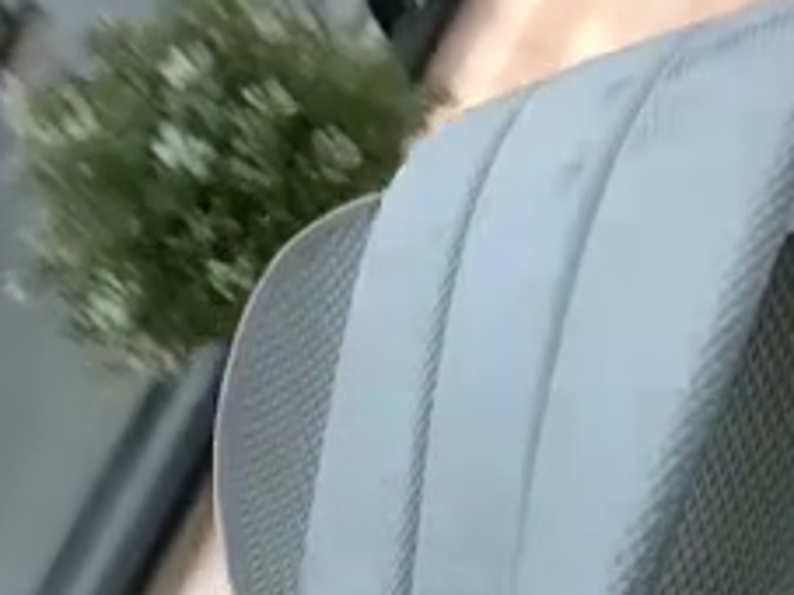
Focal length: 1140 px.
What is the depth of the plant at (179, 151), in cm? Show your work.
True span ≈ 16.1 cm
Opposite edges: (47, 281), (322, 12)
Span in the image = sqrt((322 - 47)^2 + (281 - 12)^2) = 385 px
Depth = focal length * true span / span in the image = 1140 * 16.1 / 385 = 47.7 cm
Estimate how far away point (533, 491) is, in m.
0.098
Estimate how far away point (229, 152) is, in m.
0.446
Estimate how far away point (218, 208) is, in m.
0.451
